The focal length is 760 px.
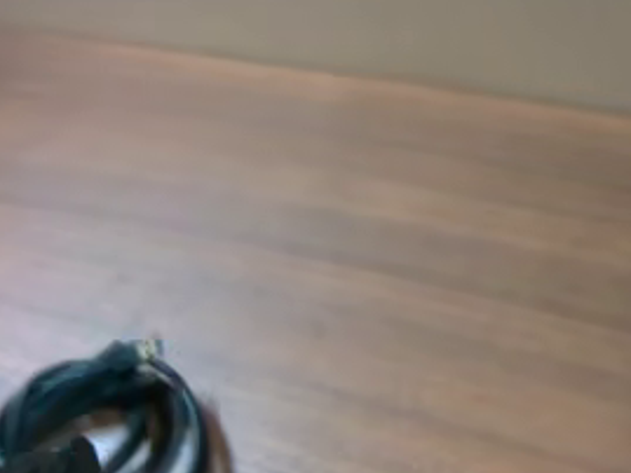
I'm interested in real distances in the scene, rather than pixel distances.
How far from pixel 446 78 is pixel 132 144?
0.283 metres

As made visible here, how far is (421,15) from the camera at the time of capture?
25.62 inches

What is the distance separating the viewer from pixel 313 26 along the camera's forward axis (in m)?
0.720

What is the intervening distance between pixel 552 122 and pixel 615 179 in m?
0.090

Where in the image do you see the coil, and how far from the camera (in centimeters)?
[120, 446], 46.8 centimeters

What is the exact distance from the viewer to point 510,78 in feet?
2.124

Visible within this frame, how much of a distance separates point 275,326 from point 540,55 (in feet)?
1.038

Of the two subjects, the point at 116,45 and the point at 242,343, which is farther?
the point at 116,45

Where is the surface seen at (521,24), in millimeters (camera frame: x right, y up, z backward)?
(171, 177, -605)

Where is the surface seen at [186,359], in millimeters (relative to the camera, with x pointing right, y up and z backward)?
(-78, -77, -514)

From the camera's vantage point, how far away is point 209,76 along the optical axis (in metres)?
0.773

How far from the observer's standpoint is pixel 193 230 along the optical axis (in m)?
0.605

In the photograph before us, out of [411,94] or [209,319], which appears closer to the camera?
[209,319]

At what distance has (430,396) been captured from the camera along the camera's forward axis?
0.450 metres

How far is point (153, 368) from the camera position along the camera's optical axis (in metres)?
0.482

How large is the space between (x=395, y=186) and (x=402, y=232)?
5.6 cm

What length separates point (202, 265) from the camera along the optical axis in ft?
1.883
